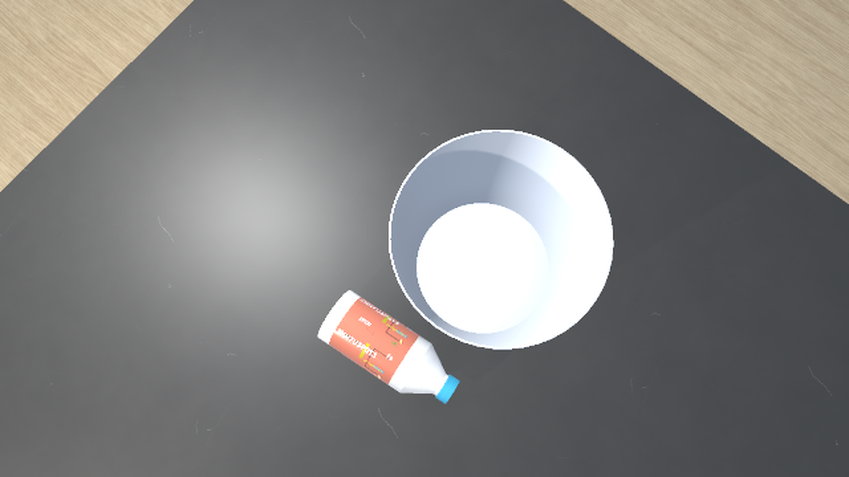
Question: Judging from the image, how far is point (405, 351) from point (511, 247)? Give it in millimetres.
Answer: 189

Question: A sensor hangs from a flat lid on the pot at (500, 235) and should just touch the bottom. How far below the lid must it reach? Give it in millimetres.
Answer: 181

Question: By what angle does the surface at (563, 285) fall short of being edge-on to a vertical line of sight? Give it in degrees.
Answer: 8

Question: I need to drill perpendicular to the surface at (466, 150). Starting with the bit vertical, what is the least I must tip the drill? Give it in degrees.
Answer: 85

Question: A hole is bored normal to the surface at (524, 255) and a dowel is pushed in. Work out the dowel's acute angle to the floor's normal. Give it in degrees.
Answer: 0

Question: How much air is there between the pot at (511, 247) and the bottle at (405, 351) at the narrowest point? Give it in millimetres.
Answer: 25

